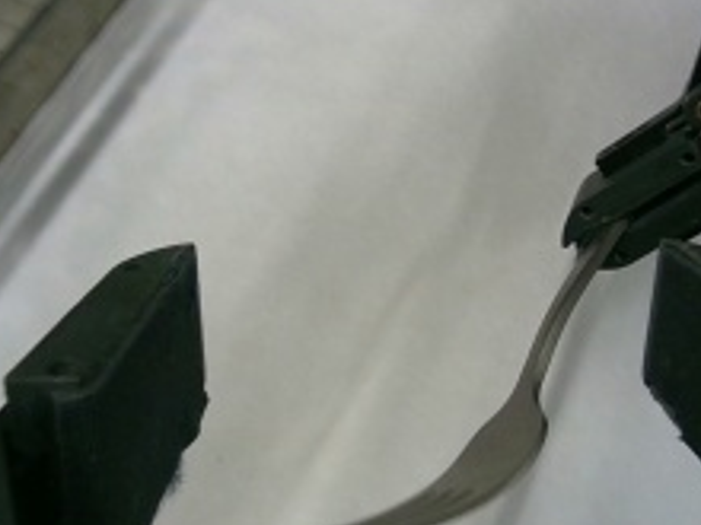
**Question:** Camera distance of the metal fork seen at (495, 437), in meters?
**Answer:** 0.197 meters

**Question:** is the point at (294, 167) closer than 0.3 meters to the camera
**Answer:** yep

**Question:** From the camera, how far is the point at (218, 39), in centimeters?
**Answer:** 24.4 centimeters

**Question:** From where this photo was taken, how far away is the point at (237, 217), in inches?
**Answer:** 8.7 inches

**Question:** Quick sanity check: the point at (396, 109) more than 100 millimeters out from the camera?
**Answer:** yep

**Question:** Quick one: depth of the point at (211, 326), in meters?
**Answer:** 0.209 meters

